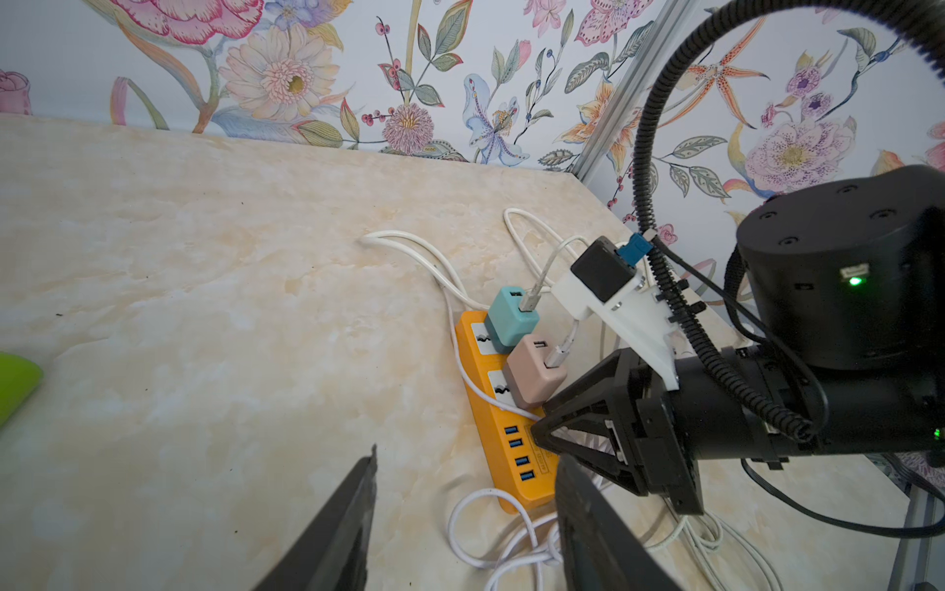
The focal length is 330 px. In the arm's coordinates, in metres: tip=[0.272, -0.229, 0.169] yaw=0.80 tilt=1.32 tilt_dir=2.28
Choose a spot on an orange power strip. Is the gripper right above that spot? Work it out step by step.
Orange power strip: pixel (523, 466)
Spot straight below the gripper: (375, 580)
Gap right in the image ≈ 0.085 m
Gap up in the image ≈ 0.057 m
Image right, in the arm's axes = (cos(yaw), sin(yaw)) = (cos(0.80), sin(0.80)) = (0.697, 0.717)
Image up, in the arm's axes = (-sin(yaw), cos(yaw)) = (-0.717, 0.697)
Move = gap right × image right + gap up × image up = 0.085 × (0.697, 0.717) + 0.057 × (-0.717, 0.697) = (0.018, 0.101) m
Goal = tip + move = (0.272, -0.229) + (0.018, 0.101) = (0.290, -0.128) m
Length of the move = √(0.018² + 0.101²) = 0.103 m
Lined up (within 0.02 m)? 0.103 ≥ 0.02, so no
